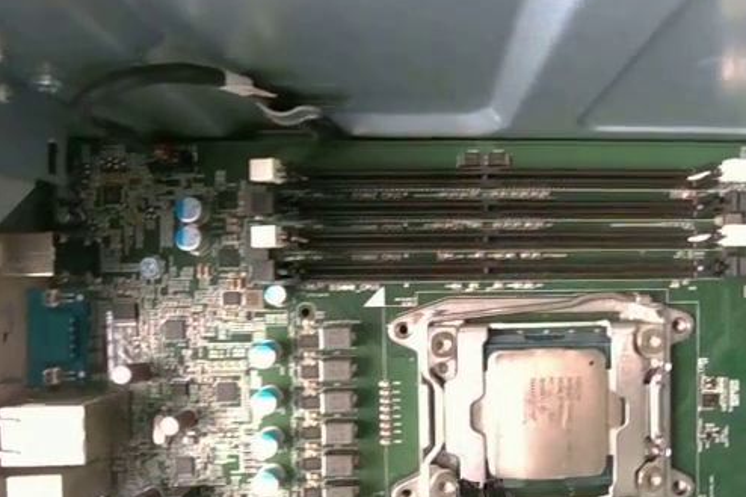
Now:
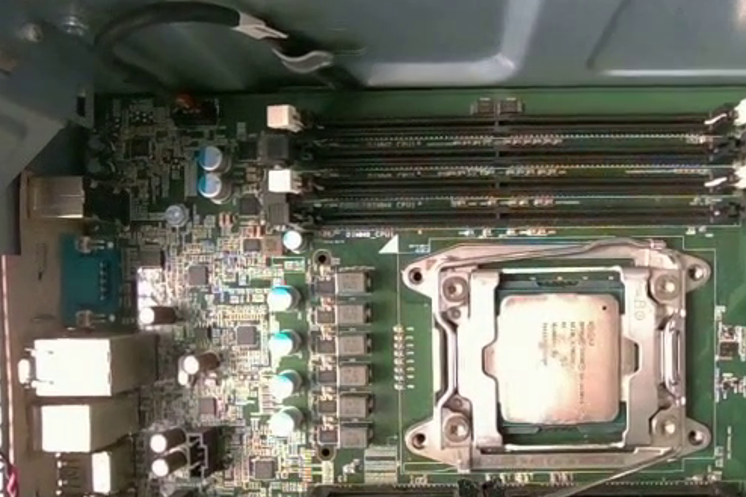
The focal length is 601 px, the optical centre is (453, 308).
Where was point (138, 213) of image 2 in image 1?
[110, 264]
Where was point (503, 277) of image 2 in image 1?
[491, 332]
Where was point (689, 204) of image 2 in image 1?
[673, 257]
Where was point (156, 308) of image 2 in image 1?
[130, 366]
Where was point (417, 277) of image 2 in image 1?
[403, 330]
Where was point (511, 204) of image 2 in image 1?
[498, 257]
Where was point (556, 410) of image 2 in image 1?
[543, 464]
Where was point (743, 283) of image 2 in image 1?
[725, 335]
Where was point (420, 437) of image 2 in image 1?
[407, 492]
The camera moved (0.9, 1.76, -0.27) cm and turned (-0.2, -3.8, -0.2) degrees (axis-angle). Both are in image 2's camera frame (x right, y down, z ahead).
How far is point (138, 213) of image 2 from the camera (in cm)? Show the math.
Same point in image 1: (110, 264)
Lens distortion: small
Without the rotation = (110, 264) rotated by (0.2, 3.8, 0.2) degrees = (161, 262)
Shift in y = 262 - 213 = 49 px
Pixels from centre = 262 - 308 = -46 px
Depth = (focal length × move down - pixels from centre × move ahead) / shift = (601 × 1.76 - (-46) × (-0.27)) / 49 = (1057.76 - 12.42) / 49 = 1045.34 / 49 = 21.3 cm
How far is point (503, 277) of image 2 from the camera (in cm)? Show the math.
Same point in image 1: (491, 332)
Lens distortion: small
Without the rotation = (491, 332) rotated by (0.2, 3.8, 0.2) degrees = (531, 330)
Shift in y = 330 - 277 = 53 px
Pixels from centre = 330 - 308 = 22 px
Depth = (focal length × move down - pixels from centre × move ahead) / shift = (601 × 1.76 - 22 × (-0.27)) / 53 = (1057.76 - (-5.94)) / 53 = 1063.7 / 53 = 20.1 cm
